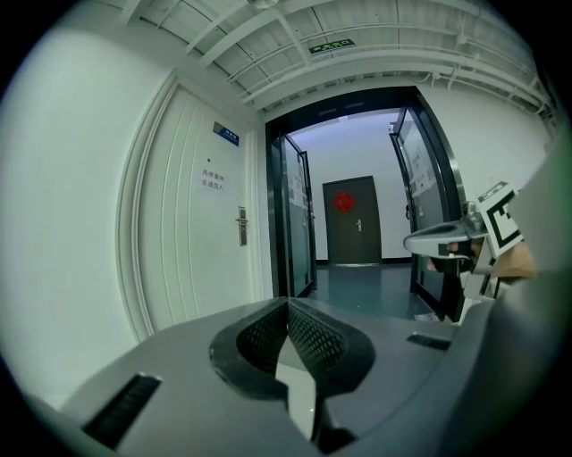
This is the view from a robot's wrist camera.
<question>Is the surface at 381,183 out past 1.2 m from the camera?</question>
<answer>Yes.</answer>
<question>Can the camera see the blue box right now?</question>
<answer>No.</answer>
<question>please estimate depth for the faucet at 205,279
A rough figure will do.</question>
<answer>I'd need a view that shows the faucet, and this one doesn't.</answer>
